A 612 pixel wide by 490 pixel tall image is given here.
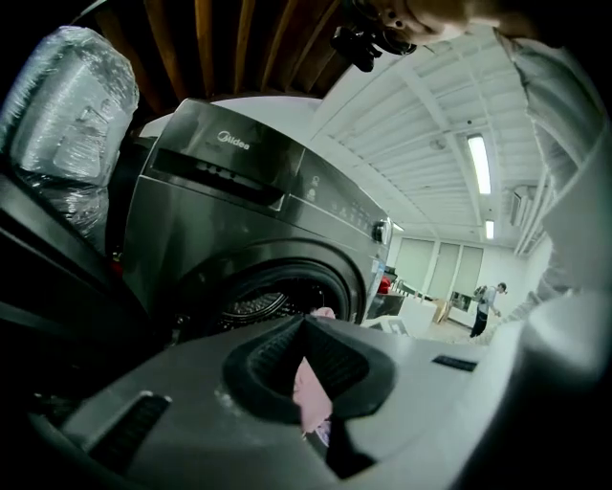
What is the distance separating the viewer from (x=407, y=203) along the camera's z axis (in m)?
3.19

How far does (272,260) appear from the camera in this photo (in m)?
0.21

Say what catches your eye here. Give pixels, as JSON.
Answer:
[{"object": "person", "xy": [487, 305]}]

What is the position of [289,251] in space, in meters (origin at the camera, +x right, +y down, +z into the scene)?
(-0.025, 0.011, 0.222)

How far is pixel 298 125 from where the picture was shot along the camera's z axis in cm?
144.6

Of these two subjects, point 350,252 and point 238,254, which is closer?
point 238,254

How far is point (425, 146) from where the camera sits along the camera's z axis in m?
1.47

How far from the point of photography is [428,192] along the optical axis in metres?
2.41

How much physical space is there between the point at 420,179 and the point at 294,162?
3.19 m

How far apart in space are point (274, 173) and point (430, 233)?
5725mm

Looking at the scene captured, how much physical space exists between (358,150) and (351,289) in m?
2.77

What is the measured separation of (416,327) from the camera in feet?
6.92

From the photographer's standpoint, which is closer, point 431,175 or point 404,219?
point 431,175

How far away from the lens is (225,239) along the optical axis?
168 mm

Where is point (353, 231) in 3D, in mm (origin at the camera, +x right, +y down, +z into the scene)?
(98, -26, 282)

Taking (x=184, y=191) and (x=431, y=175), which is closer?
(x=184, y=191)

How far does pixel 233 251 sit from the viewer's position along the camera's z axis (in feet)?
0.58

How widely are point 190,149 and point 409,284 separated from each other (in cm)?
591.4
